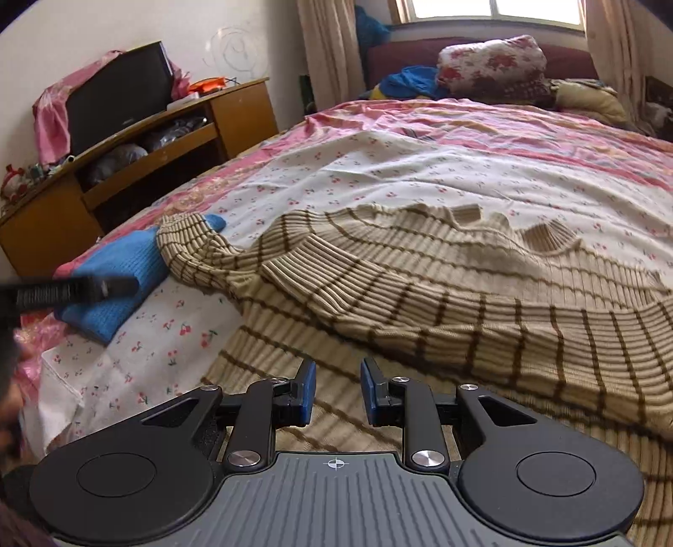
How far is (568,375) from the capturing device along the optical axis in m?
0.144

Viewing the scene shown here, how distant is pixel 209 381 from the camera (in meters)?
0.224

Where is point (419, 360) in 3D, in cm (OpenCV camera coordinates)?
(5.0, 4.2, 18.4)

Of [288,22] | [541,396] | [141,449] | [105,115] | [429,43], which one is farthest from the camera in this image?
[288,22]

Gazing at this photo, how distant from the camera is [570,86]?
94.7 cm

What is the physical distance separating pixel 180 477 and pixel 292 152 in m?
0.638

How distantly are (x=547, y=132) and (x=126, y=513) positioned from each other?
86.0 cm

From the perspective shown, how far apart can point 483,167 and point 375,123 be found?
425 mm

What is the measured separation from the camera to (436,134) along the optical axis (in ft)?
1.982

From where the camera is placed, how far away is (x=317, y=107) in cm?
202.2

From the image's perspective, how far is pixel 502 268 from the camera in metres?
0.235

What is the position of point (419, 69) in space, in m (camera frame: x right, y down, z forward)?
(0.502, -1.362, 1.536)

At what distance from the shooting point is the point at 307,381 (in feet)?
0.347

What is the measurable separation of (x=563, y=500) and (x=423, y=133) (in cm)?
71.6

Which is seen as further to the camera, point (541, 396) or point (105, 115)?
point (105, 115)

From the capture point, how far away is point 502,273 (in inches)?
9.14

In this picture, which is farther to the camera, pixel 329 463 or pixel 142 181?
pixel 142 181

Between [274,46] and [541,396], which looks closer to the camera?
[541,396]

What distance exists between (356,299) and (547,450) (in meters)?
0.181

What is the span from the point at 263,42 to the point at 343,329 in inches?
93.04

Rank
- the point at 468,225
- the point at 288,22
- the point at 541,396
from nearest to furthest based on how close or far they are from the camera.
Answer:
the point at 541,396
the point at 468,225
the point at 288,22

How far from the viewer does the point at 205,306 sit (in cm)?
28.4

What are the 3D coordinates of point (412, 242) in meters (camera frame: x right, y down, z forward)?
(0.070, -0.044, 0.283)
